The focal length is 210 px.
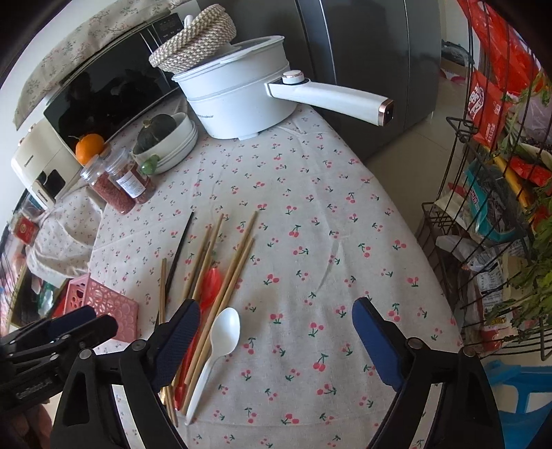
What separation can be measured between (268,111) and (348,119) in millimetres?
262

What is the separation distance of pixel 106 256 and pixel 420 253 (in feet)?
1.758

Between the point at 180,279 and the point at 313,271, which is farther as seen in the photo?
the point at 180,279

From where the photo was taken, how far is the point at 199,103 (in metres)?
0.314

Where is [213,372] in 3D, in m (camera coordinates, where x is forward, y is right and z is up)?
(0.194, -0.070, -0.142)

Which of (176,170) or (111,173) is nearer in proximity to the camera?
(111,173)

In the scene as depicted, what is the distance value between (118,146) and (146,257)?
0.415 m

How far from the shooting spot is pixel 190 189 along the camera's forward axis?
35.4cm

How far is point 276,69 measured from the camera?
282mm

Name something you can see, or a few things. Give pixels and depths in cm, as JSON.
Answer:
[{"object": "white spoon", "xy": [220, 341], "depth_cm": 20.3}]

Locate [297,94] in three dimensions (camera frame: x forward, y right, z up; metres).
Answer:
(0.264, 0.031, 0.224)

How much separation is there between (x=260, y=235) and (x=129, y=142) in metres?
0.539

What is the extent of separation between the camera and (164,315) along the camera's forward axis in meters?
0.236

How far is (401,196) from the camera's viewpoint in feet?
1.939

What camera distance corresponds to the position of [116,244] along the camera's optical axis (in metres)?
0.344

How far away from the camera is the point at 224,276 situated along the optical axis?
25.2cm

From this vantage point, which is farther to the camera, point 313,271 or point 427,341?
point 313,271

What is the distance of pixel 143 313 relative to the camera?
25.4 cm
